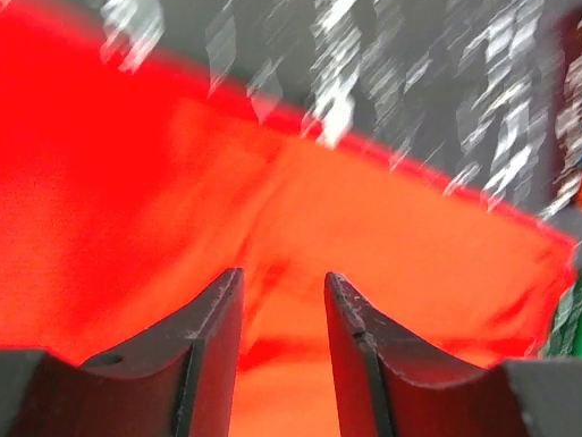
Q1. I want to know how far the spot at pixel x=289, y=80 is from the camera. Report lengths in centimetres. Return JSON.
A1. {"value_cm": 27.6}

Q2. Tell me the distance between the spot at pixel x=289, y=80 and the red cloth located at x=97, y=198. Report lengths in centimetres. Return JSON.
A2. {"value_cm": 13.5}

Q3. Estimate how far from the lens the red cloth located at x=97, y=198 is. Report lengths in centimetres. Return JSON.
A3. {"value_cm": 21.8}

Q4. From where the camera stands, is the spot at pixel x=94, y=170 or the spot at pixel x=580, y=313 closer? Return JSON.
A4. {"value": "spot at pixel x=94, y=170"}

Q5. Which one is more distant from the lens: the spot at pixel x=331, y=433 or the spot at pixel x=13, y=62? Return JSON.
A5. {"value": "spot at pixel x=331, y=433"}

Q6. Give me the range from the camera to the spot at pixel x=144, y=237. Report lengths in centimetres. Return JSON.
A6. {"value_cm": 23.4}

